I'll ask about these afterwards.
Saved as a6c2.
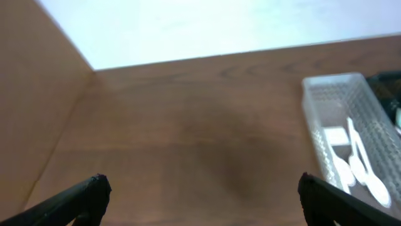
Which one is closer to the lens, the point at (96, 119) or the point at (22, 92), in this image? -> the point at (22, 92)
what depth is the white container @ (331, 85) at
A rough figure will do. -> 19 inches
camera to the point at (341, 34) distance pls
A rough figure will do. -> 25 inches
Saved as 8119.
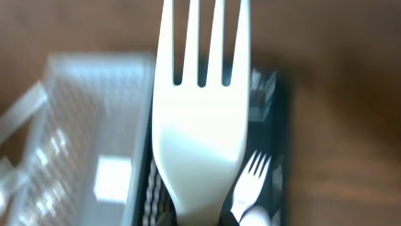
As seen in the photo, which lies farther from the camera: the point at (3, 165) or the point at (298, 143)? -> the point at (3, 165)
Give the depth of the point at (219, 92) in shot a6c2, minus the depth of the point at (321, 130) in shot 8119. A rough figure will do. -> 12 inches
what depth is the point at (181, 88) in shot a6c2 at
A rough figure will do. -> 26 inches
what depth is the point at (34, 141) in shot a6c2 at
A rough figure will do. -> 22 inches
